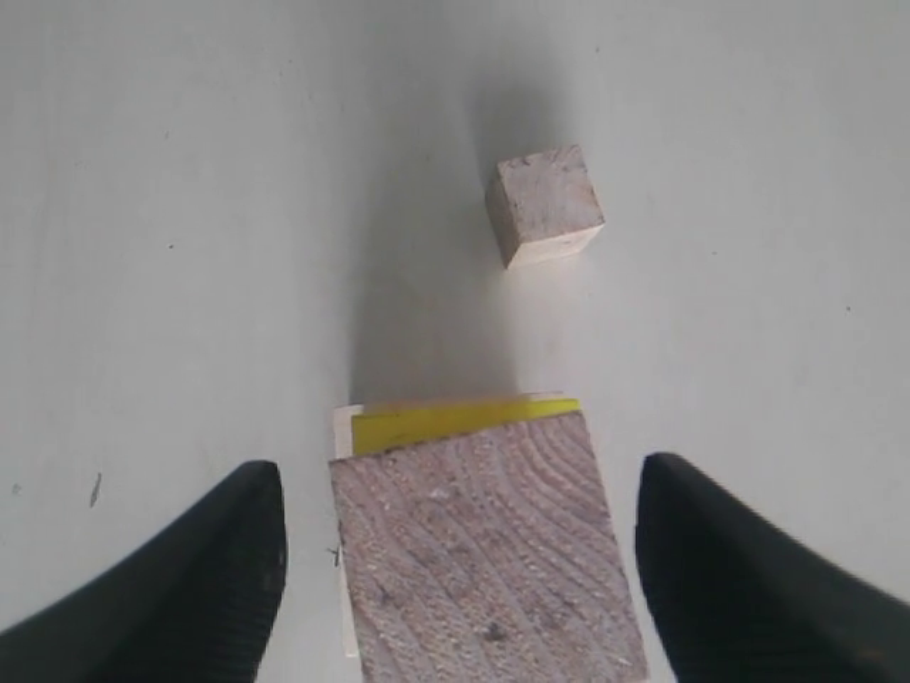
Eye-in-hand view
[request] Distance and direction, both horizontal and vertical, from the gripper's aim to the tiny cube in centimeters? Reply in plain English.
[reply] It needs 4.1 cm to the right and 0.9 cm up.
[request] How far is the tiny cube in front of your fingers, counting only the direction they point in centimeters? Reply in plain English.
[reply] That'd be 19.9 cm.
